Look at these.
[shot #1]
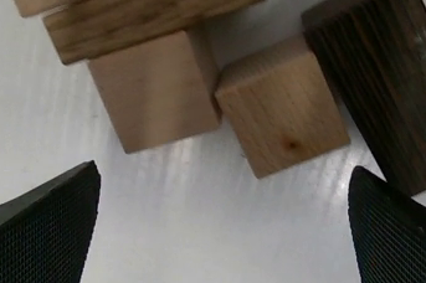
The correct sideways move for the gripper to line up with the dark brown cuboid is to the right.
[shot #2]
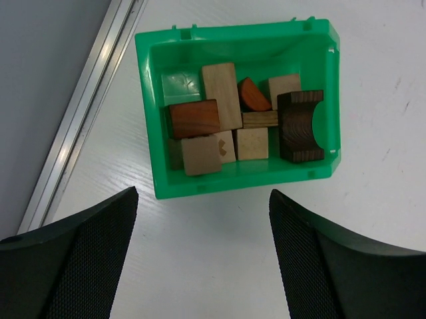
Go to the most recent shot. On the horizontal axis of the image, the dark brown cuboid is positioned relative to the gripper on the right.
